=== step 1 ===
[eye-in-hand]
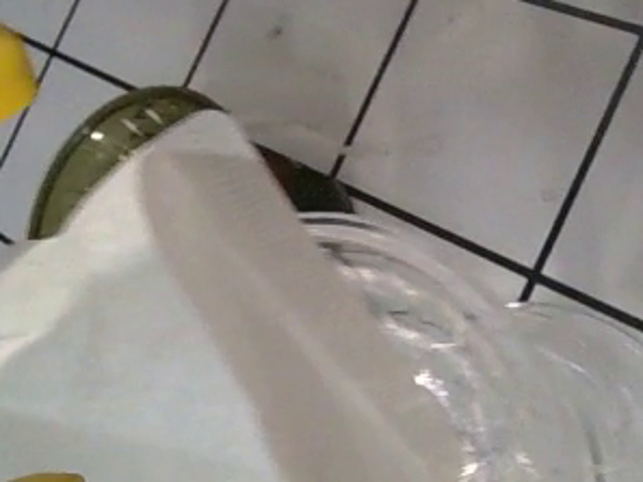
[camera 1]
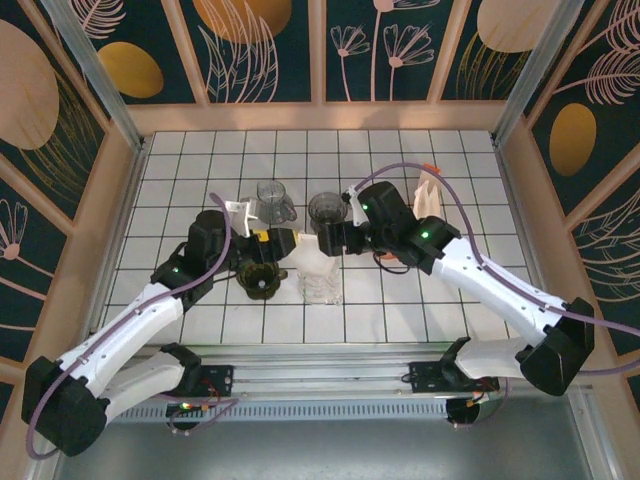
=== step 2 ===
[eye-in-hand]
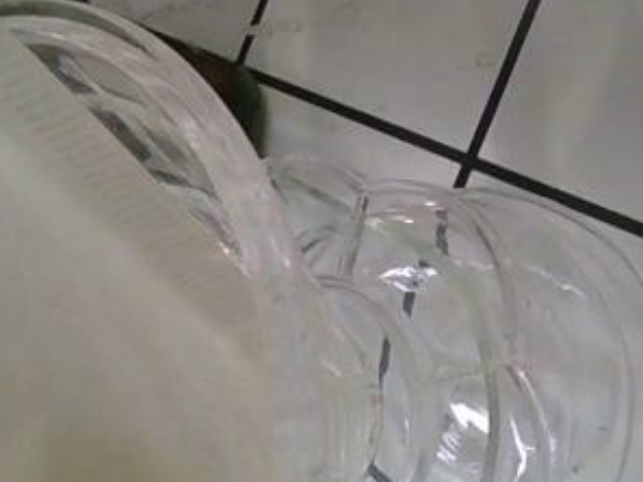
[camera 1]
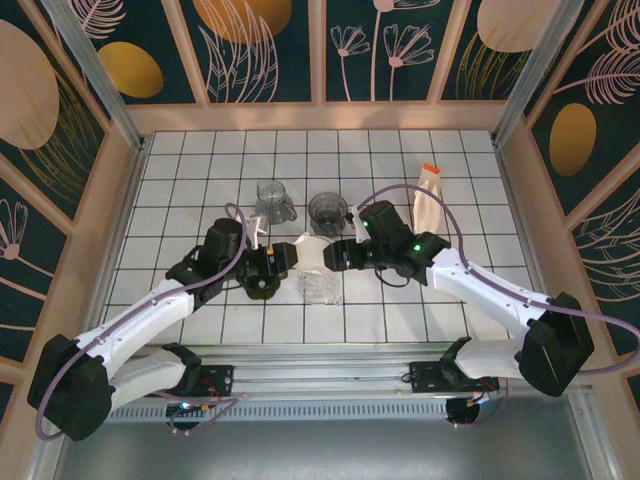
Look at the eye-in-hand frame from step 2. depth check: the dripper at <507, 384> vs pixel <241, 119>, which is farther I think pixel <241, 119>.
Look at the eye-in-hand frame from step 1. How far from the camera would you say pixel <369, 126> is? Around 36.0 centimetres.
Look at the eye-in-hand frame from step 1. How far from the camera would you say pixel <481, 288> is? 32.2 centimetres.
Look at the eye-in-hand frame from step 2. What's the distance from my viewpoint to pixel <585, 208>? 23.5 centimetres from the camera.
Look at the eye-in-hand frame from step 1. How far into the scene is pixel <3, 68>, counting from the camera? It's roughly 19.5 centimetres from the lens.
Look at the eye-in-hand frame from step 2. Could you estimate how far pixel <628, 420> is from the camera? Around 22.4 centimetres.
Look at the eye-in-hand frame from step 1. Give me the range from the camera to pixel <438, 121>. Depth: 34.3 centimetres.
